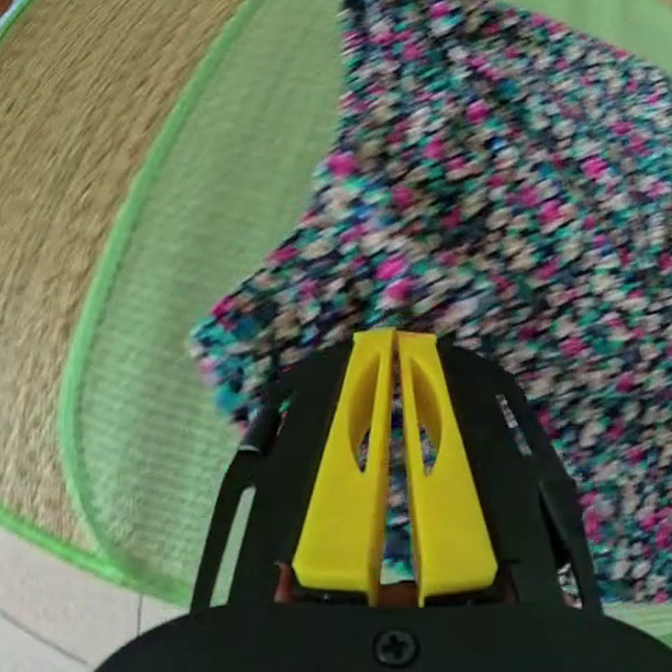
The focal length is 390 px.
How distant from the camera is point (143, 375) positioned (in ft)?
0.782

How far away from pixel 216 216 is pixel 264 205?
0.032m

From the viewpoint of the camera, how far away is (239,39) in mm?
277

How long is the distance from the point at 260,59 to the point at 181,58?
0.226 ft

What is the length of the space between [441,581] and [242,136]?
289mm

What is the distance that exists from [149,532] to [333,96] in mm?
328

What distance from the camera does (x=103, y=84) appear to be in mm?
271

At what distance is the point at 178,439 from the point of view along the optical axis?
0.234m

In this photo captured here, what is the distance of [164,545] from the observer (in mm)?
225

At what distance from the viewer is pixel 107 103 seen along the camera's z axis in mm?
269

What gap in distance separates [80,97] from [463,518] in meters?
0.397

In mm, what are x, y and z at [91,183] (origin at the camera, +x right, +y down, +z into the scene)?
(-185, -113, 258)

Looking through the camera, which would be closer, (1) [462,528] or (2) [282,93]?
(1) [462,528]

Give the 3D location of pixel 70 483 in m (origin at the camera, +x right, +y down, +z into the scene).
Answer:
(-0.183, 0.095, 0.228)

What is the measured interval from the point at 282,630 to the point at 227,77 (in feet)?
1.112

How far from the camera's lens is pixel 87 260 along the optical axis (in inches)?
9.82

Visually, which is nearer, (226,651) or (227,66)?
(226,651)

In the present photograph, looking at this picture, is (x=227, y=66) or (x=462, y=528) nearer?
(x=462, y=528)

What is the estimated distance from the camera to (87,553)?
0.223m

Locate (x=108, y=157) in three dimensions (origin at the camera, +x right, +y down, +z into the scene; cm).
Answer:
(-17.5, -13.3, 26.1)

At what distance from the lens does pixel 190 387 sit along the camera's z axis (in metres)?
0.239
